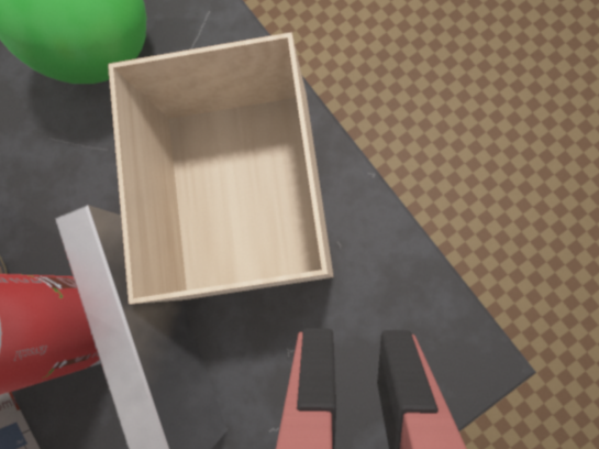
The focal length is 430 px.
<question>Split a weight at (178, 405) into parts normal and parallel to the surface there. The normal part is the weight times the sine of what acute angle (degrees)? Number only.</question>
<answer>0</answer>
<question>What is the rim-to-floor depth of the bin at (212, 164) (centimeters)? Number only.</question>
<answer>5</answer>
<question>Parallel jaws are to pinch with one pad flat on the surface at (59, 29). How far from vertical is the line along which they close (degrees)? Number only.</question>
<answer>50</answer>
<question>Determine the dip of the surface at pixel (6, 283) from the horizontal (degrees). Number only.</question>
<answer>89</answer>
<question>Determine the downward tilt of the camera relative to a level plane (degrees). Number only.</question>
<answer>79</answer>
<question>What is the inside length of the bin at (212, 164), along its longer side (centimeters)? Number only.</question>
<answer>9</answer>
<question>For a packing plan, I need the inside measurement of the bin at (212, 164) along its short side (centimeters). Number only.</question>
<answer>7</answer>
